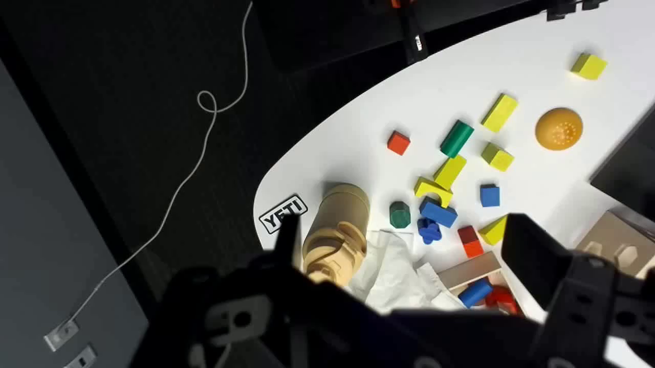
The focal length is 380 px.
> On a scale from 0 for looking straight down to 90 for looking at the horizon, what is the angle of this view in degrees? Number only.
22
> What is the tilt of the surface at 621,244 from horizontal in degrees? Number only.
89
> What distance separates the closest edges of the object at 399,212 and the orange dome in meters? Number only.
0.239
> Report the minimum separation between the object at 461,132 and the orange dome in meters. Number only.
0.106
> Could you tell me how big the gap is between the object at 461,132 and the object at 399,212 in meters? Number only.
0.115
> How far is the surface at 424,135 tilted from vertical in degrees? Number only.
90
